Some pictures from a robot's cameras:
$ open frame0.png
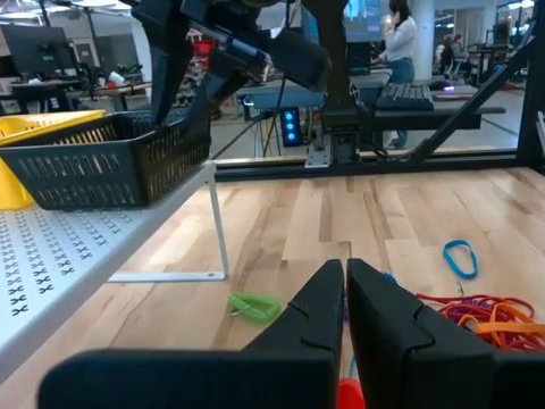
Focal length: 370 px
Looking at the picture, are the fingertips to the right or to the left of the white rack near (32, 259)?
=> Right
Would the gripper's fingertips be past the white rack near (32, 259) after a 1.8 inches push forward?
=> No
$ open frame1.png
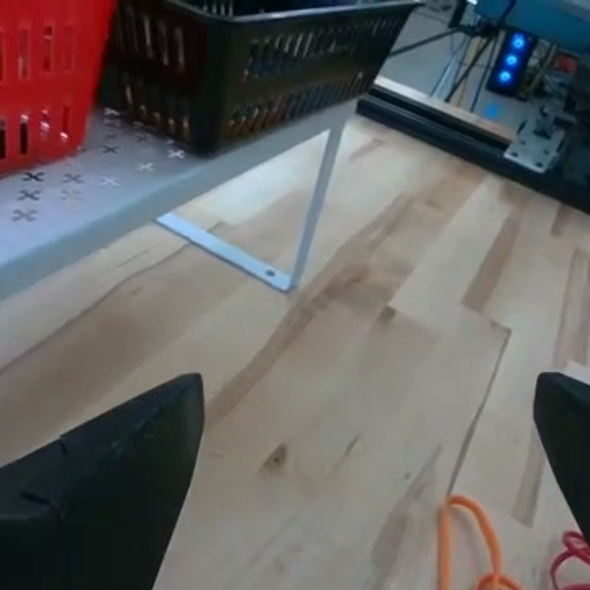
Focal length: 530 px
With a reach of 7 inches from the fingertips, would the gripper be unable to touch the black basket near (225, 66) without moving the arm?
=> No
